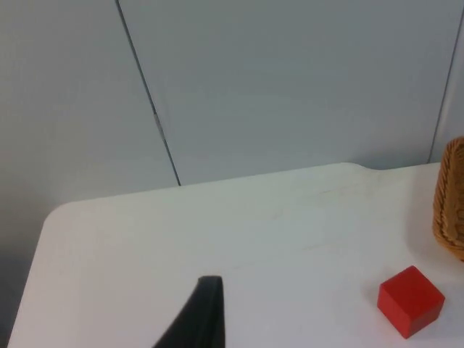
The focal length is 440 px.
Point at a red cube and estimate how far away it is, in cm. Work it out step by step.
Location: (410, 300)
Opposite edges: (391, 277), (428, 323)
Size in pixels = sqrt((428 - 391)**2 + (323 - 277)**2) = 59 px
Actual size ~ 6.2 cm
Depth = focal length * actual size / size in pixels = 440 * 6.2 / 59 = 46.2 cm
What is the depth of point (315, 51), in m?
0.551
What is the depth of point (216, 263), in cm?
59.9
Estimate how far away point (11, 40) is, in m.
0.508
